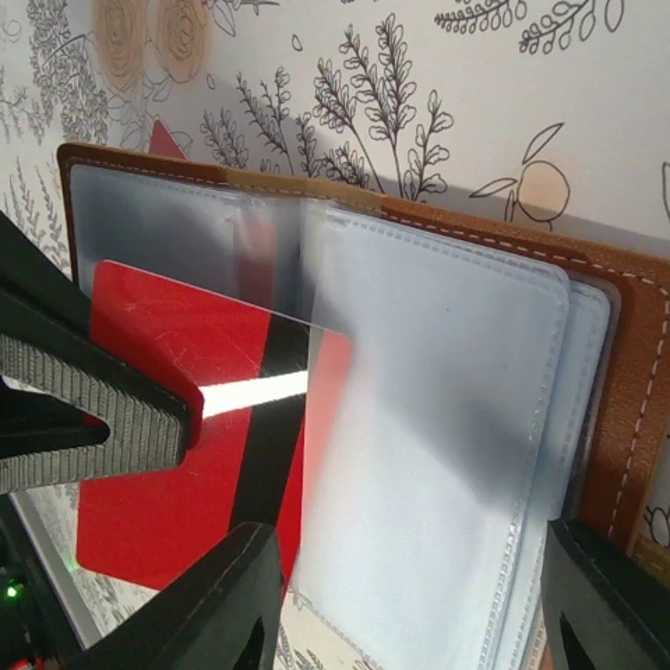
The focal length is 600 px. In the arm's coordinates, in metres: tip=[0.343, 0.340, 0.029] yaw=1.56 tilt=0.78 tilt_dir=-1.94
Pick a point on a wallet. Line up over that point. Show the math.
Wallet: at (517, 328)
Spot straight below the gripper: (470, 524)
Gap right in the image ≈ 0.010 m
Gap up in the image ≈ 0.036 m
Image right, in the arm's axes = (cos(yaw), sin(yaw)) = (cos(1.56), sin(1.56)) = (0.011, 1.000)
Image up, in the arm's axes = (-sin(yaw), cos(yaw)) = (-1.000, 0.011)
Move = gap right · image right + gap up · image up = 0.010 · (0.011, 1.000) + 0.036 · (-1.000, 0.011) = (-0.036, 0.010) m
New position = tip + move = (0.343, 0.340) + (-0.036, 0.010) = (0.307, 0.350) m
Length of the move = √((-0.036)² + 0.010²) = 0.037 m
Already lined up (within 0.02 m)? 0.037 ≥ 0.02, so no
